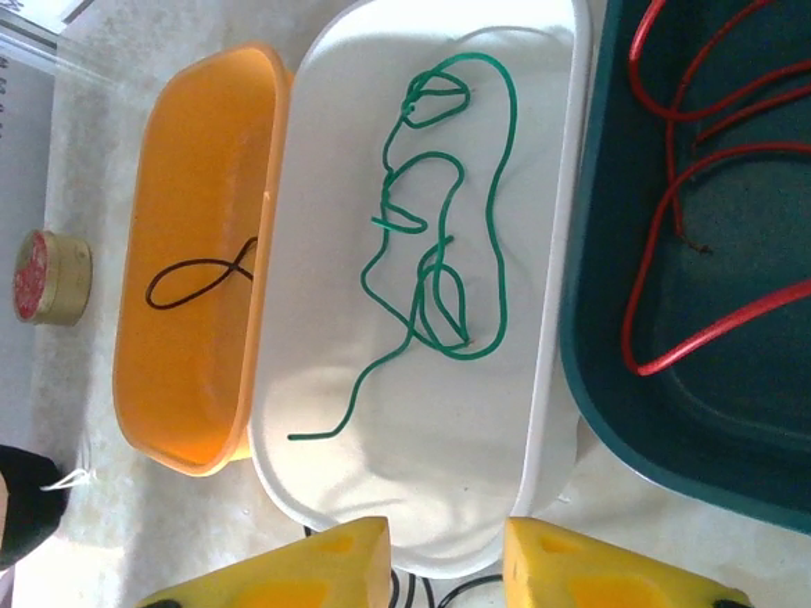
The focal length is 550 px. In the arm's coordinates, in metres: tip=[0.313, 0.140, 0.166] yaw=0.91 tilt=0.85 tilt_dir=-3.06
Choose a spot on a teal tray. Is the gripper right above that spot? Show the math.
Teal tray: at (777, 402)
Going straight down, the gripper lands at: (677, 469)
Error right in the image ≈ 0.036 m
Error up in the image ≈ 0.025 m
Image right, in the arm's axes = (cos(yaw), sin(yaw)) = (cos(0.91), sin(0.91)) = (0.614, 0.790)
Image up, in the arm's axes = (-sin(yaw), cos(yaw)) = (-0.790, 0.614)
Move = error right * image right + error up * image up = 0.036 * (0.614, 0.790) + 0.025 * (-0.790, 0.614) = (0.002, 0.044) m
Target = tip + move = (0.313, 0.140) + (0.002, 0.044) = (0.315, 0.184) m
Length of the move = sqrt(0.002^2 + 0.044^2) = 0.044 m
Lined up (within 0.02 m)? 0.044 >= 0.02, so no
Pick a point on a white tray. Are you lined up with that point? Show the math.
White tray: at (333, 166)
Going straight down, the gripper lands at: (677, 469)
Error right in the image ≈ -0.163 m
Error up in the image ≈ 0.158 m
Image right, in the arm's axes = (cos(yaw), sin(yaw)) = (cos(0.91), sin(0.91)) = (0.614, 0.790)
Image up, in the arm's axes = (-sin(yaw), cos(yaw)) = (-0.790, 0.614)
Move = error right * image right + error up * image up = -0.163 * (0.614, 0.790) + 0.158 * (-0.790, 0.614) = (-0.225, -0.032) m
Target = tip + move = (0.313, 0.140) + (-0.225, -0.032) = (0.088, 0.108) m
Length of the move = sqrt((-0.225)^2 + (-0.032)^2) = 0.227 m
Lined up (within 0.02 m)? 0.227 >= 0.02, so no
